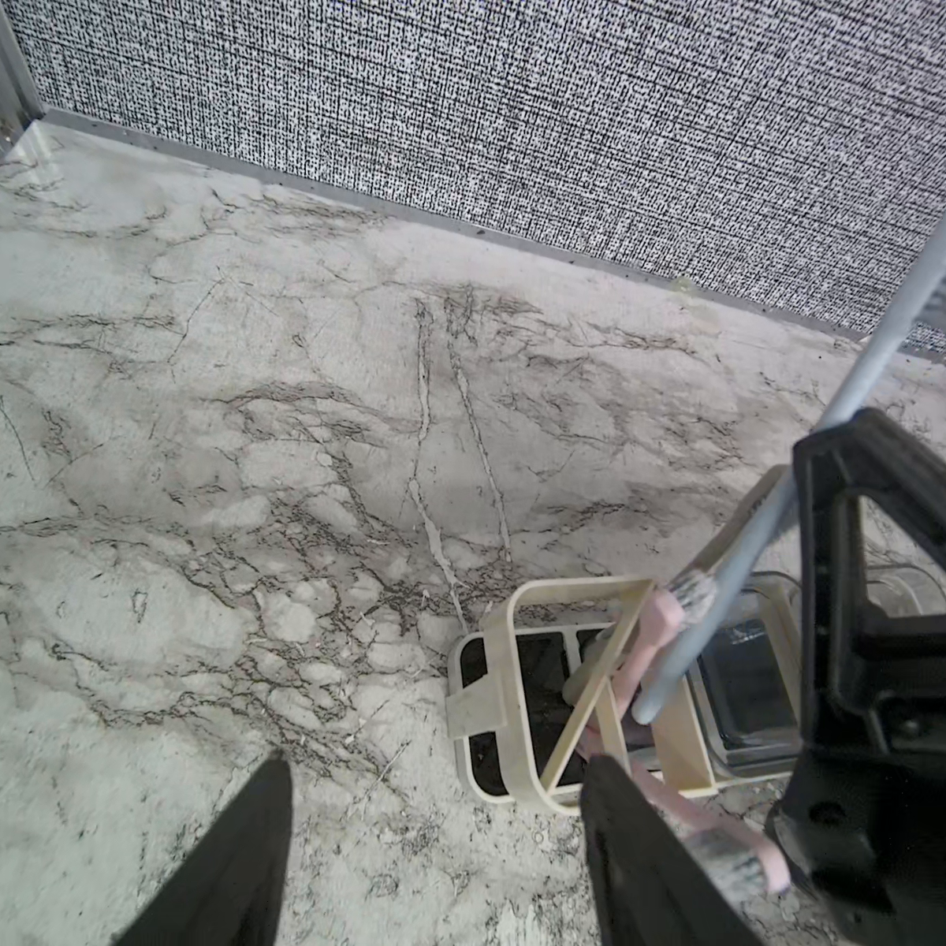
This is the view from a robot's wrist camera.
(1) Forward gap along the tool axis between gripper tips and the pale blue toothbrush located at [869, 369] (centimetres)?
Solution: 6.1 centimetres
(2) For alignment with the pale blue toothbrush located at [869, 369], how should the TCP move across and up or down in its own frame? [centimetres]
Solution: 10.4 centimetres to the right and 5.4 centimetres up
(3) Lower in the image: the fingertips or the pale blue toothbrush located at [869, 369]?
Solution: the fingertips
